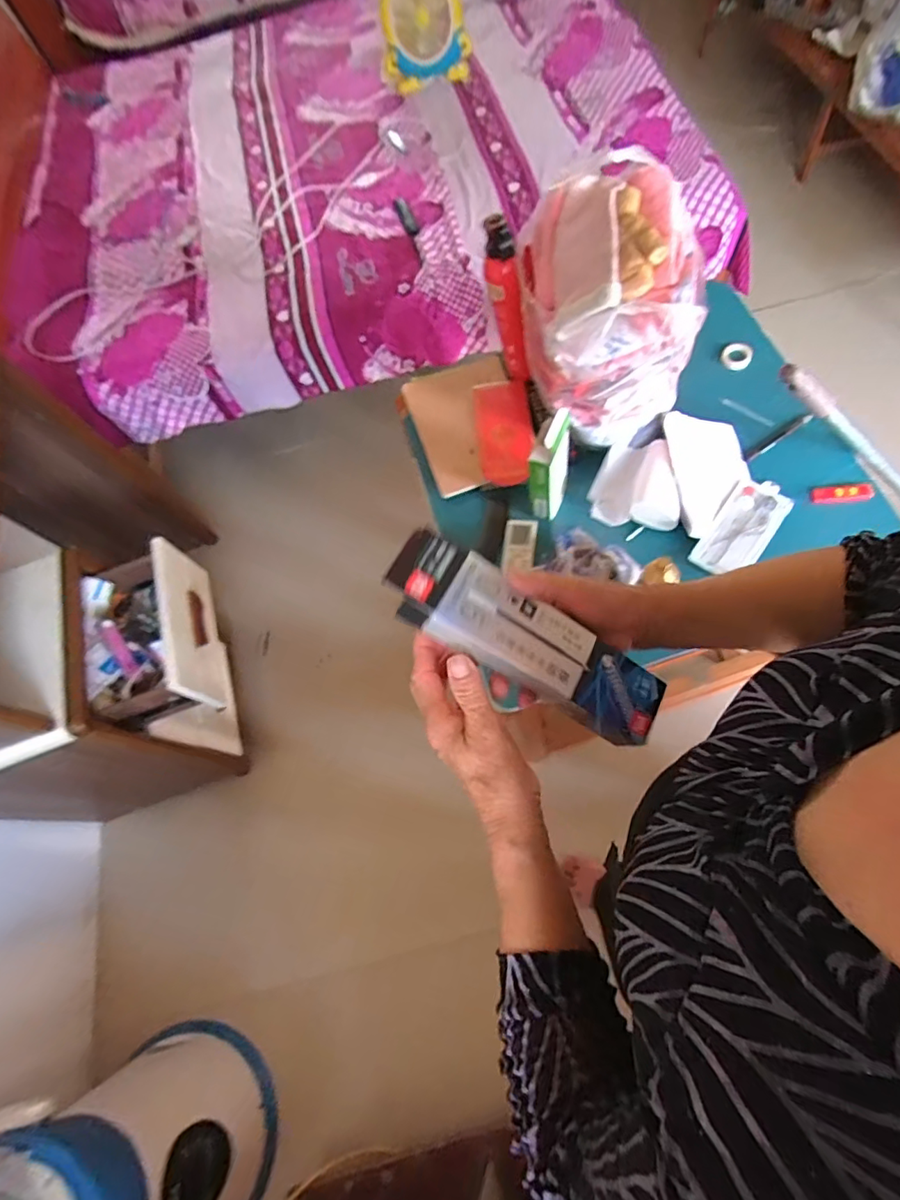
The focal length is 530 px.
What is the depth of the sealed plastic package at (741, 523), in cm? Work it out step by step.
Edges: (774, 484), (709, 574)
Actual span ≈ 17.0 cm
Span in pixels = √((774 - 709)² + (574 - 484)²) = 111 px
Distance from the camera = focal length · actual span / span in pixels = 530 · 17.0 / 111 = 81.2 cm
